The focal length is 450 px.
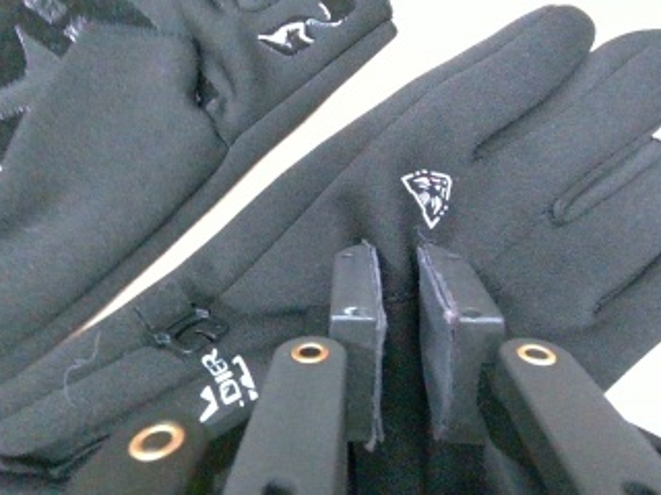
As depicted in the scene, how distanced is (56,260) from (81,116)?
1.29 inches

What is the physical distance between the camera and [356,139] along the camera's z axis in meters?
0.11

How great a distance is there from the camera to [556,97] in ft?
0.38

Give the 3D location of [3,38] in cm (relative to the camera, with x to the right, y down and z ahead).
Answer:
(-8.6, -5.5, 12.1)

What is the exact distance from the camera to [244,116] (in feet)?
0.42

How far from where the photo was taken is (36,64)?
114mm

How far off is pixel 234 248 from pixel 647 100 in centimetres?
11.3

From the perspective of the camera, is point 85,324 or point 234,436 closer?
point 234,436

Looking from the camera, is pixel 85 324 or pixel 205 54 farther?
pixel 205 54

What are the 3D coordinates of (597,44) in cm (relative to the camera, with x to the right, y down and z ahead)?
(8.7, -6.6, 14.1)

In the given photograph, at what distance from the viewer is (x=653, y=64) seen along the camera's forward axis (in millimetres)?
119

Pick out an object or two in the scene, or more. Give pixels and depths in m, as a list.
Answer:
- small white crest (430, 196): 0.102 m

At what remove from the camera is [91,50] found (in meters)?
0.11

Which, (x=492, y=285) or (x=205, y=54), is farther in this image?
(x=205, y=54)

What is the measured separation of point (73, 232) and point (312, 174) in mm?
53

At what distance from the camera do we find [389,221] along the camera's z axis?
0.326 ft

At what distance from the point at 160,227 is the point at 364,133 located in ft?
0.17

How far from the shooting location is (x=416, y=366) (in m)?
0.09
